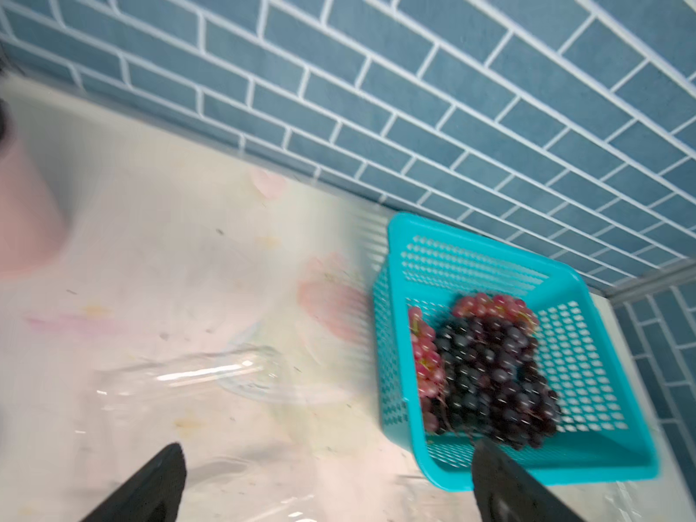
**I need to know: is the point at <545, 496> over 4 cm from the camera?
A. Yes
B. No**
A. Yes

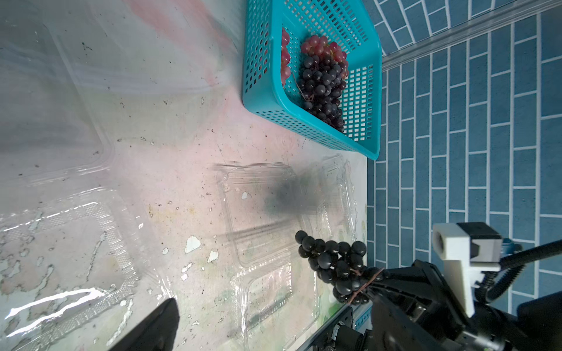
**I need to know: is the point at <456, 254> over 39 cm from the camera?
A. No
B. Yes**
A. No

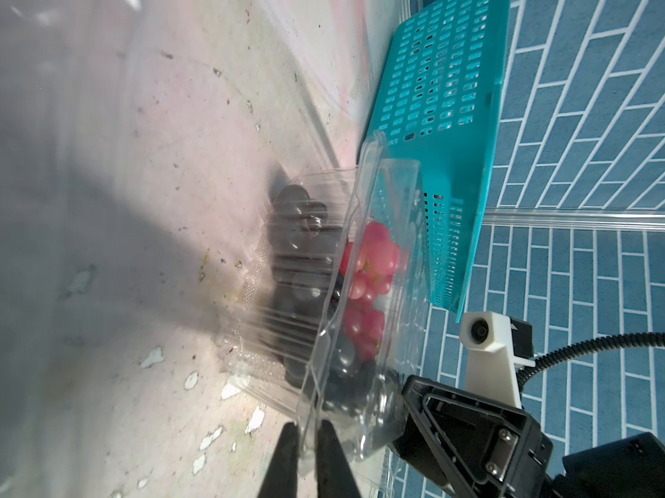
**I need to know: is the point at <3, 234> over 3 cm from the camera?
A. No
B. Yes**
B. Yes

